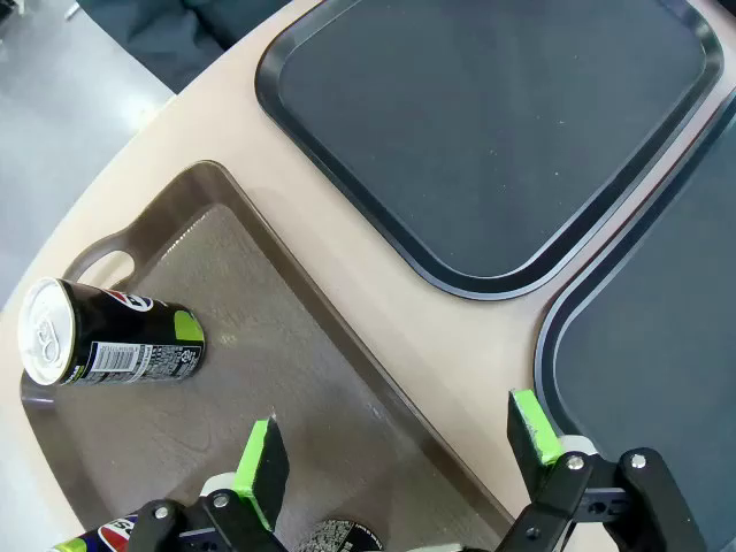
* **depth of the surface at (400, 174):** 26.0 centimetres
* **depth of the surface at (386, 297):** 25.5 centimetres
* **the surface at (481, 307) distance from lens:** 24.4 centimetres
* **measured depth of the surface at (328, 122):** 27.5 centimetres
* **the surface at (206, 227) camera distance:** 27.8 centimetres
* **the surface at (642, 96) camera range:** 23.8 centimetres
